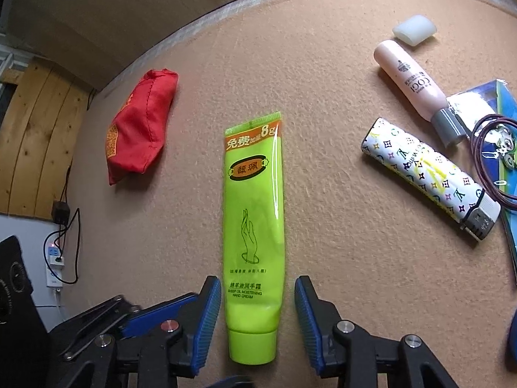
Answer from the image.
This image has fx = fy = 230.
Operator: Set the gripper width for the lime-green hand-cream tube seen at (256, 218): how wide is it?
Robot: About 3.8 centimeters.
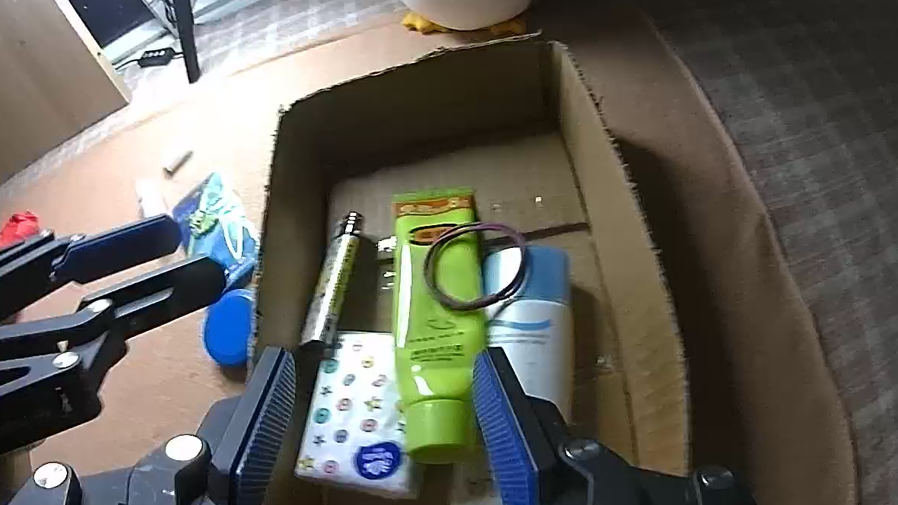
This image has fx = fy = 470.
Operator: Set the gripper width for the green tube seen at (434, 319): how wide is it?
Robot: About 4.4 centimeters.
